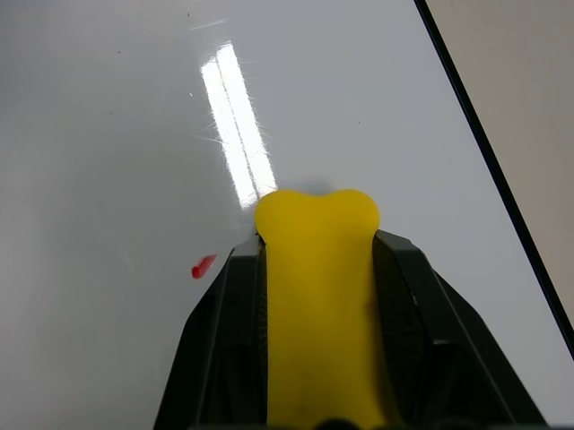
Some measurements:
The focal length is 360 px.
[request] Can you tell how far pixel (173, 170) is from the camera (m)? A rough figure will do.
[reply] 0.11m
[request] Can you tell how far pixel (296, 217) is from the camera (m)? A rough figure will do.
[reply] 0.09m
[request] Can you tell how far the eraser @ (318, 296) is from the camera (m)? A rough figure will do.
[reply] 0.09m
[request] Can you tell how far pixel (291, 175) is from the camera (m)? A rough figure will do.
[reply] 0.11m
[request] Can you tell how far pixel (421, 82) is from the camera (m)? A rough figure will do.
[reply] 0.12m
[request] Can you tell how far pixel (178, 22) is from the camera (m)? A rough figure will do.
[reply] 0.12m
